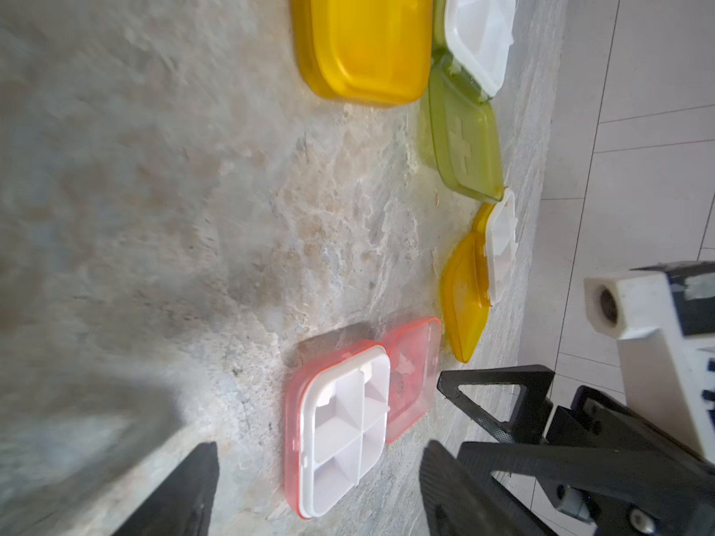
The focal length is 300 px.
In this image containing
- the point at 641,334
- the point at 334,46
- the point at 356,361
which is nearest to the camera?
the point at 334,46

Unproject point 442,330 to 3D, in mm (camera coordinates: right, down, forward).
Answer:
(66, 48, 249)

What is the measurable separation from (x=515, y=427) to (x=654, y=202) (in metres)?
0.398

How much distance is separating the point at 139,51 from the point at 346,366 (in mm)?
129

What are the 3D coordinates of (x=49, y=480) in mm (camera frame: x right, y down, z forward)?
(-75, 49, 62)

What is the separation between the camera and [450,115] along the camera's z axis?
0.649 ft

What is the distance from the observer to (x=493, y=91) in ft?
0.740

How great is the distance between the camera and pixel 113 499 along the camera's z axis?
0.073m

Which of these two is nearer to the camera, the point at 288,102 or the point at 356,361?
the point at 288,102

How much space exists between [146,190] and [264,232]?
0.128ft

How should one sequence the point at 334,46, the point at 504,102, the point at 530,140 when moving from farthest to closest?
1. the point at 530,140
2. the point at 504,102
3. the point at 334,46

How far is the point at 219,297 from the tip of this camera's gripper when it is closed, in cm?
5.6

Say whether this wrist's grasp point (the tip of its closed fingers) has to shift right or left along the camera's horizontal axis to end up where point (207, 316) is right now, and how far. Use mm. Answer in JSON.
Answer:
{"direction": "left", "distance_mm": 36}

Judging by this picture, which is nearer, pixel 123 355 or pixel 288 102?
pixel 123 355

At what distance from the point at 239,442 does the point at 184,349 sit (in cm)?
4.3

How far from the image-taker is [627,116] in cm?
46.4

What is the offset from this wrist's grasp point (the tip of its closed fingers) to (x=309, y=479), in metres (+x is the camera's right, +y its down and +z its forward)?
(-0.010, 0.036, 0.039)

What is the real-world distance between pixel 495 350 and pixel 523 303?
4.93 inches

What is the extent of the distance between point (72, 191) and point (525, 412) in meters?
0.298

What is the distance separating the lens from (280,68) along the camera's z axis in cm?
10.4

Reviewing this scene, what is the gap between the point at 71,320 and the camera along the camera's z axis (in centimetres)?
6.3

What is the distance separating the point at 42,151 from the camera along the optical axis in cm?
5.8

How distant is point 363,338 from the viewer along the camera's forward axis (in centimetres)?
16.2

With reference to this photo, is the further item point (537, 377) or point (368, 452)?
point (537, 377)

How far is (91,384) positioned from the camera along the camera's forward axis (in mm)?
67

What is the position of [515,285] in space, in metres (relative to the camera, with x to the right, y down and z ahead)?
(0.210, 0.024, 0.440)

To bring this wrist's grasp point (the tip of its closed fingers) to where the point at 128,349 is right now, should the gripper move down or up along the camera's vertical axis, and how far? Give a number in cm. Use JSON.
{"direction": "up", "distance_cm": 3.4}
